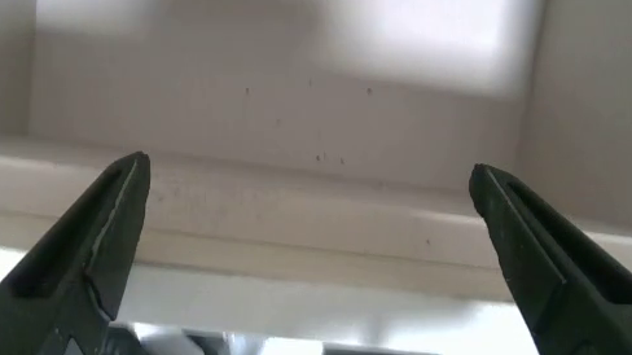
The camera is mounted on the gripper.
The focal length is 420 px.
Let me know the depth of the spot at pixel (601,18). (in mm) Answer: 242 millimetres.
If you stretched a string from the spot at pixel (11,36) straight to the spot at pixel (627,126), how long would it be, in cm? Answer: 31.9 centimetres.
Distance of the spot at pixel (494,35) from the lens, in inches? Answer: 11.4 inches.
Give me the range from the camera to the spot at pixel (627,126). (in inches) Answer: 8.6 inches.
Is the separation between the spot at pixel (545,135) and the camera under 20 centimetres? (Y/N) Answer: N.
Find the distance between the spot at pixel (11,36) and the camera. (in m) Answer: 0.216 metres.
